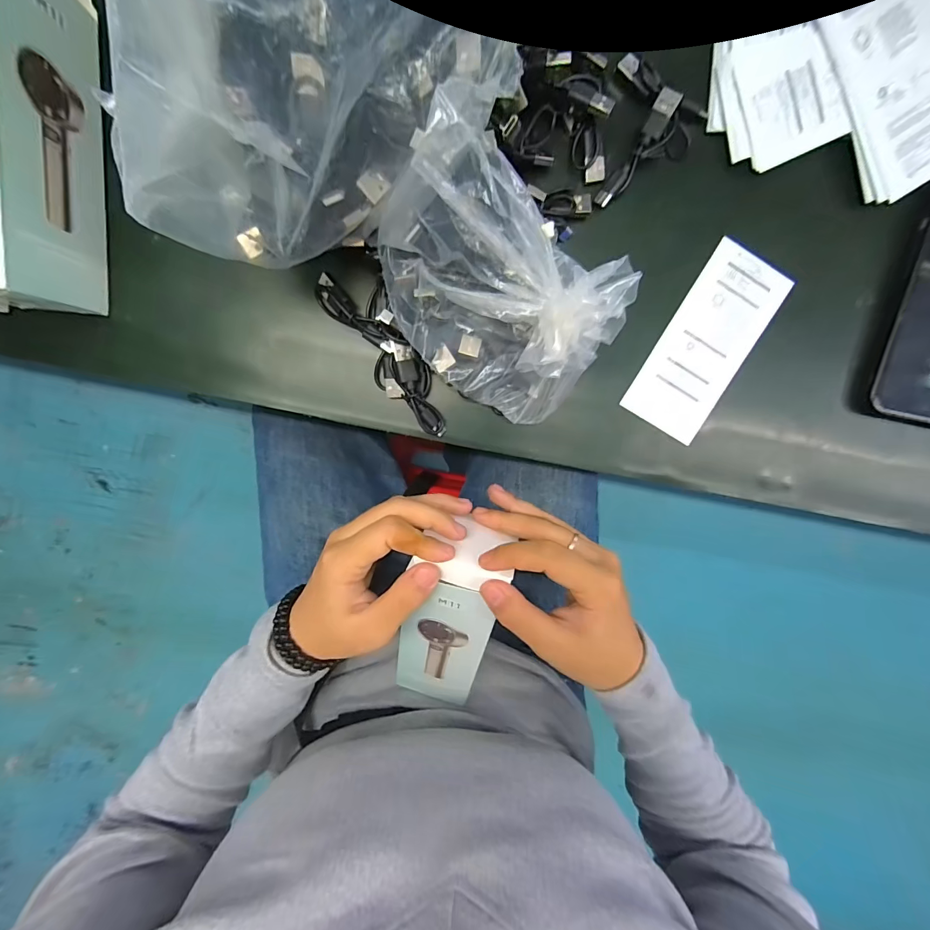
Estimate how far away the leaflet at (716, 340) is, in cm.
26.3
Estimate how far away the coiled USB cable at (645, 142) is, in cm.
23.7
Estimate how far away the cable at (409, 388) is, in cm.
25.6
